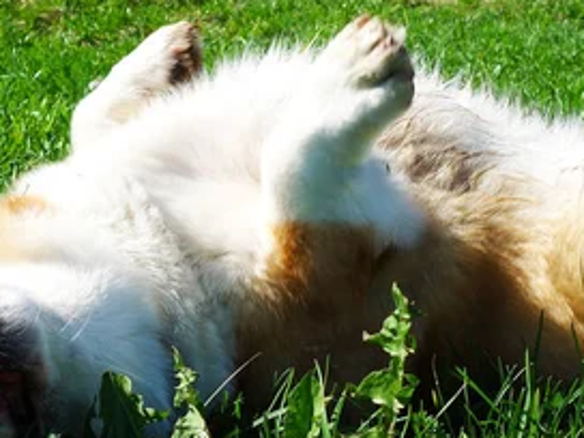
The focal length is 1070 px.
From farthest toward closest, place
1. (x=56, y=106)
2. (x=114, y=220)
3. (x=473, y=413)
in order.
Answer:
1. (x=56, y=106)
2. (x=114, y=220)
3. (x=473, y=413)

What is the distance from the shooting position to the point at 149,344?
230cm

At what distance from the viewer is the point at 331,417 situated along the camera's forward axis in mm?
2052

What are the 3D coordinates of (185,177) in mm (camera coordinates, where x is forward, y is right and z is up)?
(2720, -270, 106)

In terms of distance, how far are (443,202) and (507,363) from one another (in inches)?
18.2

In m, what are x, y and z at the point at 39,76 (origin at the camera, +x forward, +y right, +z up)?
(6.39, -1.50, 0.85)

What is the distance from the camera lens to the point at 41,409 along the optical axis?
6.80 ft

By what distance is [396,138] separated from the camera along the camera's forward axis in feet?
9.07

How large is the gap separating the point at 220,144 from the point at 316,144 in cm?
51

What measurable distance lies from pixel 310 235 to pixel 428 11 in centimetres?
1099

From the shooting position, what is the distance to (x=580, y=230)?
2.51 meters

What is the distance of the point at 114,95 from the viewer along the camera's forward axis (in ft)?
10.7

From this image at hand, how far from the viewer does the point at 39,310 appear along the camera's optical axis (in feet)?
7.10

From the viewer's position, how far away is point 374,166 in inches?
97.1

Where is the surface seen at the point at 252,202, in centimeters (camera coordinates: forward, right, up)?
(259, -10, 4)

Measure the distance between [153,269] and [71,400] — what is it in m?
0.41

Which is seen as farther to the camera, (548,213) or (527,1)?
(527,1)

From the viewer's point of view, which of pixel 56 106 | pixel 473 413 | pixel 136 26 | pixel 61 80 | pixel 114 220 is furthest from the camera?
pixel 136 26

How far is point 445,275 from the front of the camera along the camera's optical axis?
2.45 metres

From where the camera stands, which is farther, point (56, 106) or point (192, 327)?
point (56, 106)

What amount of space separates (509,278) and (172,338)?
0.80m

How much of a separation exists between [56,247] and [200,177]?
1.52 ft

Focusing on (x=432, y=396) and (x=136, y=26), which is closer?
(x=432, y=396)
